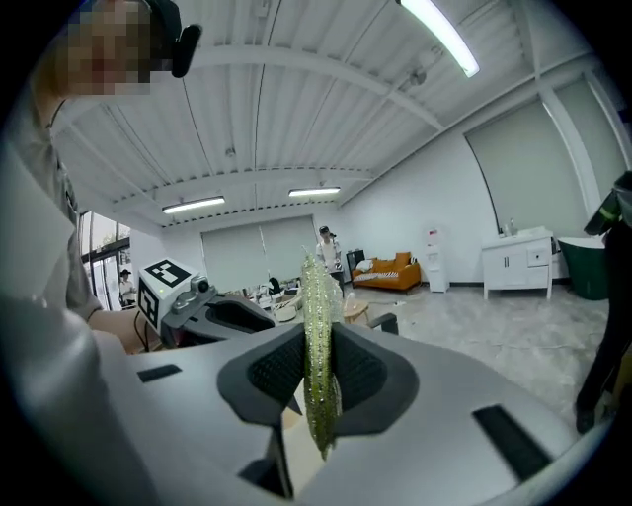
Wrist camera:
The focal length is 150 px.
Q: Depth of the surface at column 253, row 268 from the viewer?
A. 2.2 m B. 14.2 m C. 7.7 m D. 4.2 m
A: D.
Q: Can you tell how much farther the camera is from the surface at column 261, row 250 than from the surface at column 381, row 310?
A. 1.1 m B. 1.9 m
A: B.
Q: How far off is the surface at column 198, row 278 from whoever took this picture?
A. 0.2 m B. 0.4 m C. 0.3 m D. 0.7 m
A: A.
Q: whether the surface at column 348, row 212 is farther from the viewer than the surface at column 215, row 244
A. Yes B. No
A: A.
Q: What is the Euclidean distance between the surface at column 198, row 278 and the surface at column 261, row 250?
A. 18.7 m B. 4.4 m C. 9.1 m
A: B.
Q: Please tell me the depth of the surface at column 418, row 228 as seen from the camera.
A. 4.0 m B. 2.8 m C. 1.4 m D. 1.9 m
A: B.
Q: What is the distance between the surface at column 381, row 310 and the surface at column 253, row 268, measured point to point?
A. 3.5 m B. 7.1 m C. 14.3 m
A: A.
